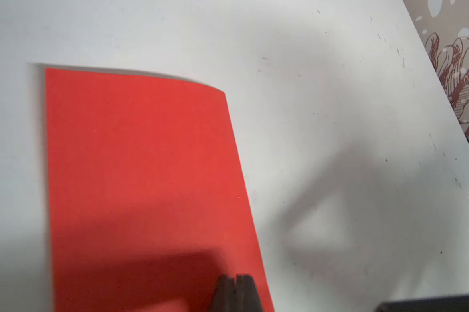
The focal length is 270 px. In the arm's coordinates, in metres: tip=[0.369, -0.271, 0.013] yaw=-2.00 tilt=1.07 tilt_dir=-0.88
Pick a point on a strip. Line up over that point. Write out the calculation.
Strip: pixel (141, 158)
Spot straight below the gripper: (223, 285)
Gap right in the picture ≈ -0.038 m
Gap up in the picture ≈ 0.040 m
Picture right, in the arm's axes = (cos(yaw), sin(yaw)) = (cos(-2.00), sin(-2.00)) = (-0.416, -0.909)
Picture up, in the arm's axes = (-sin(yaw), cos(yaw)) = (0.909, -0.416)
Move = gap right · picture right + gap up · picture up = -0.038 · (-0.416, -0.909) + 0.040 · (0.909, -0.416) = (0.052, 0.018) m
Target = tip + move = (0.369, -0.271) + (0.052, 0.018) = (0.421, -0.253) m
Distance to move = √(0.052² + 0.018²) = 0.055 m
Already lined up (within 0.02 m)? 0.055 ≥ 0.02, so no
